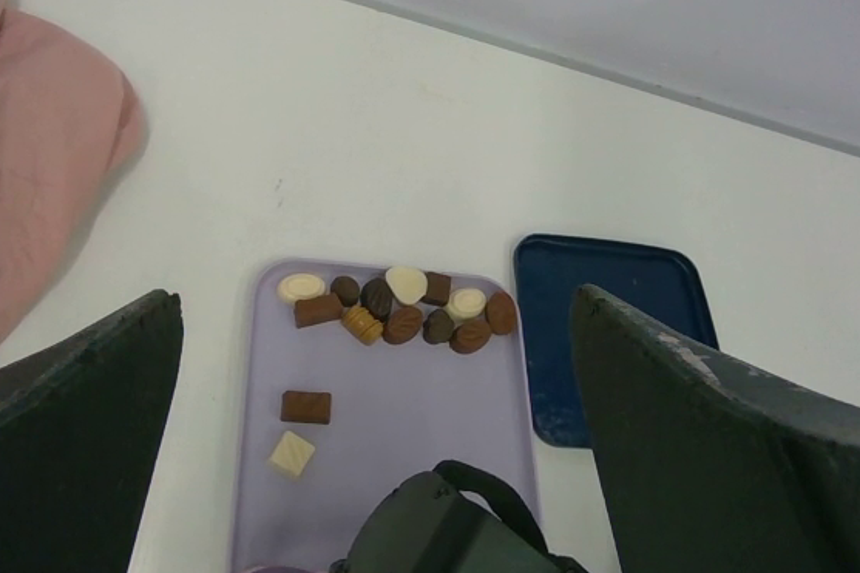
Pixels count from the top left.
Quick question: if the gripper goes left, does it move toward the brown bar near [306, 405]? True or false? True
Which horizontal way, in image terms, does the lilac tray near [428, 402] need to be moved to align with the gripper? Left
